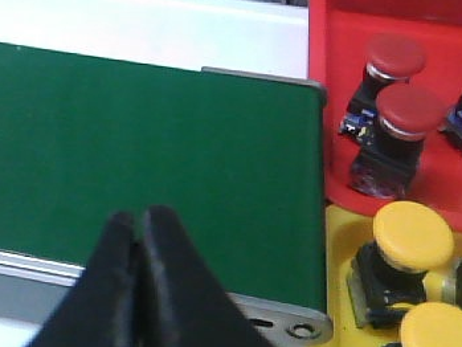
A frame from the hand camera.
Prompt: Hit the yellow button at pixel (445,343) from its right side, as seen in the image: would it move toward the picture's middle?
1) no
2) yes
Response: 2

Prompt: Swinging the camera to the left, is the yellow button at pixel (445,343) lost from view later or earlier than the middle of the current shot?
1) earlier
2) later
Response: 1

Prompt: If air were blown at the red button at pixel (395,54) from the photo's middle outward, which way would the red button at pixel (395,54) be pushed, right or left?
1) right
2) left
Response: 1

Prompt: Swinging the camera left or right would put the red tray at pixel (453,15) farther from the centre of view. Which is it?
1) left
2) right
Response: 1

